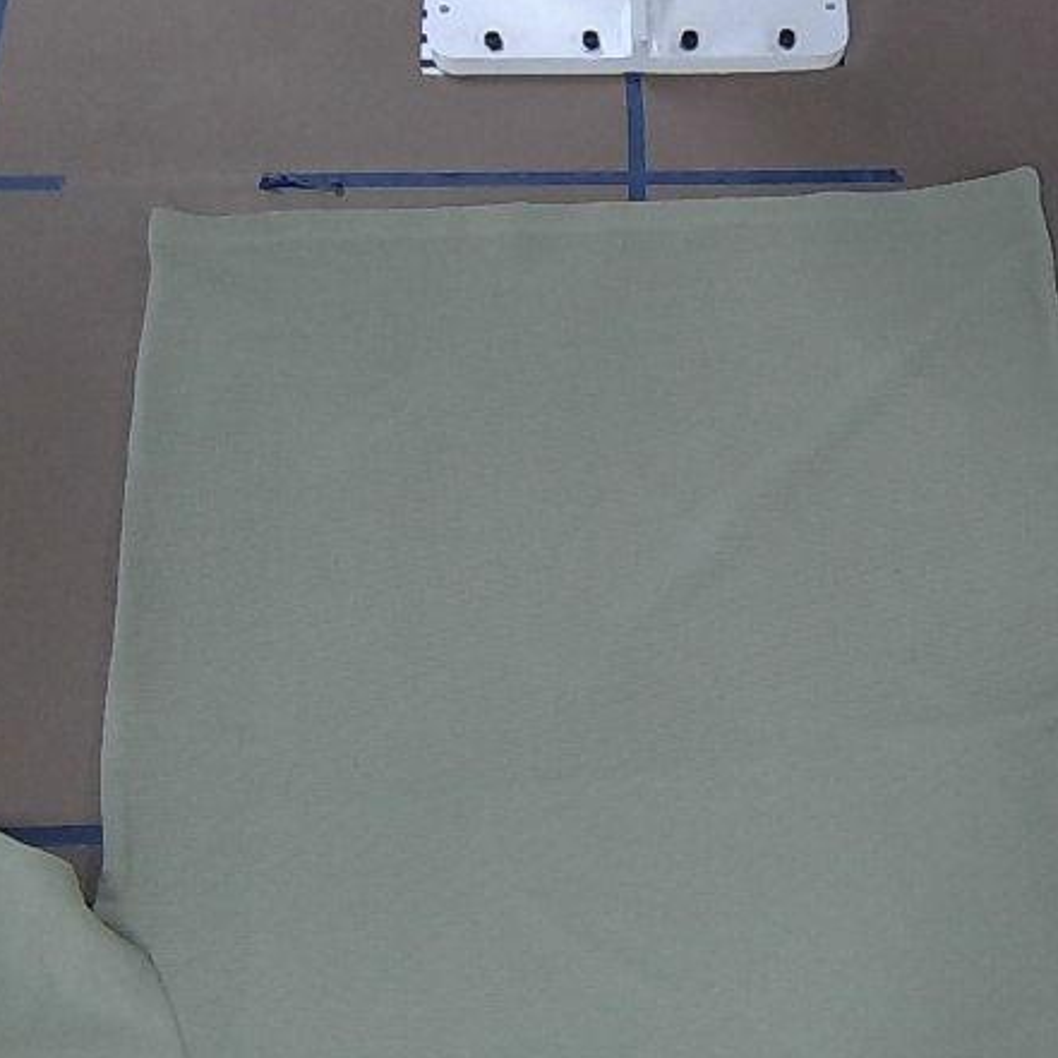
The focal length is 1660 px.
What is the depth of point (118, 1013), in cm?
77.5
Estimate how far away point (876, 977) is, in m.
0.79
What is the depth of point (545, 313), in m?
0.96
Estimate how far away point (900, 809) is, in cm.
83.4
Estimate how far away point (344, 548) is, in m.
0.89
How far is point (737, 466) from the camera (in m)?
0.91
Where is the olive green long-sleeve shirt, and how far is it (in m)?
(612, 893), 0.810 m
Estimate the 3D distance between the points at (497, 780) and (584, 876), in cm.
6.4
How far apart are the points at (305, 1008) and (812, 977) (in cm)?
24.1
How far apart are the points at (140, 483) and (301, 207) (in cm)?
19.7
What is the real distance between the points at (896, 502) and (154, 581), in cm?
39.6
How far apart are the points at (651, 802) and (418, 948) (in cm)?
13.4
